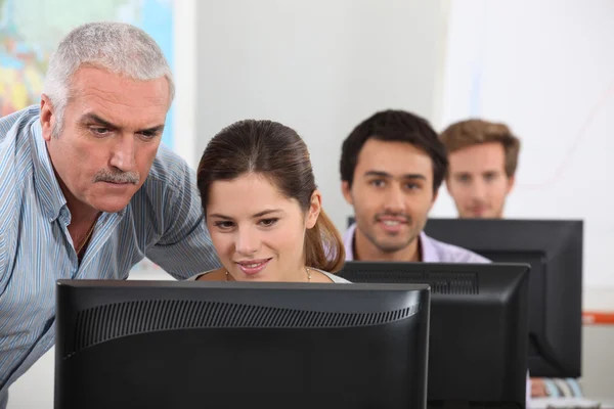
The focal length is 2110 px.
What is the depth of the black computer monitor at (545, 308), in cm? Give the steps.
Opposite edges: (533, 219), (533, 376)
True span ≈ 23.3 cm
Span in the image = 376 - 219 = 157 px
Depth = focal length * true span / span in the image = 2110 * 23.3 / 157 = 313.1 cm
